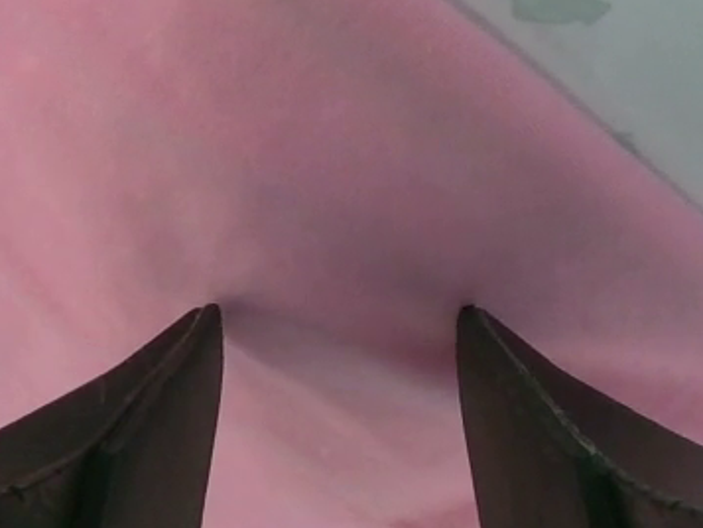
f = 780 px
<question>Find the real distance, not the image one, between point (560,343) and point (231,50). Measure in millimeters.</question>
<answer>Around 85 millimeters, point to point.</answer>
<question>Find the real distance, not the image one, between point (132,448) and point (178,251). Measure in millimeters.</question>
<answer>Around 68 millimeters, point to point.</answer>
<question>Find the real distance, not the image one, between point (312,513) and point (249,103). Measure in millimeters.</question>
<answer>Around 112 millimeters, point to point.</answer>
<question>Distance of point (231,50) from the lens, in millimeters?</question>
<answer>It's about 125 millimeters away.</answer>
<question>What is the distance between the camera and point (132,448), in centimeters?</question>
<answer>Its depth is about 8.8 centimeters.</answer>
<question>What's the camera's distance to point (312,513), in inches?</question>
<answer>7.8 inches.</answer>
